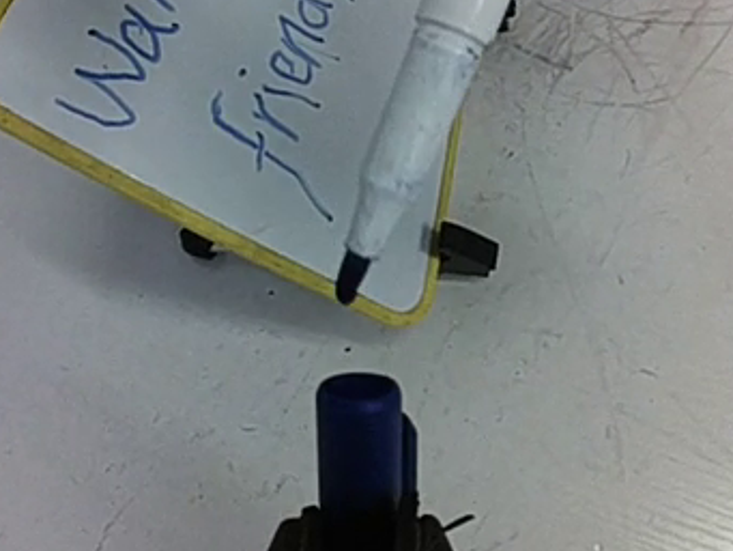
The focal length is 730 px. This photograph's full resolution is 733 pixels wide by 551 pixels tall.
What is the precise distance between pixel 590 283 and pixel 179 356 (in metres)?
0.207

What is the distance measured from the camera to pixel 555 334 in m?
0.325

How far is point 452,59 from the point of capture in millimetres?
81

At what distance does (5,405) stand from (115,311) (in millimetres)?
89

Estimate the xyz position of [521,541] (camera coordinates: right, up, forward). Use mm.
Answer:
(64, -113, 291)

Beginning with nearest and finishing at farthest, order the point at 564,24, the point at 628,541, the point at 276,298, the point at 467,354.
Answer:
the point at 628,541 < the point at 467,354 < the point at 276,298 < the point at 564,24

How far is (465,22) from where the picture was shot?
0.080 meters

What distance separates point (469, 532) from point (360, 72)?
0.206m

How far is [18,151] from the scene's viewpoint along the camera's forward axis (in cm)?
46.8

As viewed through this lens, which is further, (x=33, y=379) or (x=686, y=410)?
(x=33, y=379)

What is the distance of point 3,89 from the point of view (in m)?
0.204

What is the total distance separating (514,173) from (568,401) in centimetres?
12.0

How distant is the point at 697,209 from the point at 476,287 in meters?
0.115

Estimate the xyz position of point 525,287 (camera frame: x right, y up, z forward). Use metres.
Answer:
(0.074, -0.006, 0.337)

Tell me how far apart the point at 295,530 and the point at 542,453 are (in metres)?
0.235

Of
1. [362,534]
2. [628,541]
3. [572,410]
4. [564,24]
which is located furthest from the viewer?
[564,24]

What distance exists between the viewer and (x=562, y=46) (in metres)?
0.388

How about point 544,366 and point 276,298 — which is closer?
point 544,366

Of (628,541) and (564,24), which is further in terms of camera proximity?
(564,24)

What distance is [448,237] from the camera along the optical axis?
31.5 centimetres

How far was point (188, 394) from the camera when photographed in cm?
35.9

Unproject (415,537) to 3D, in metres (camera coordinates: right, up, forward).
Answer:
(0.006, -0.033, 0.088)

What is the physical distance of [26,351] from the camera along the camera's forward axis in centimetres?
39.6
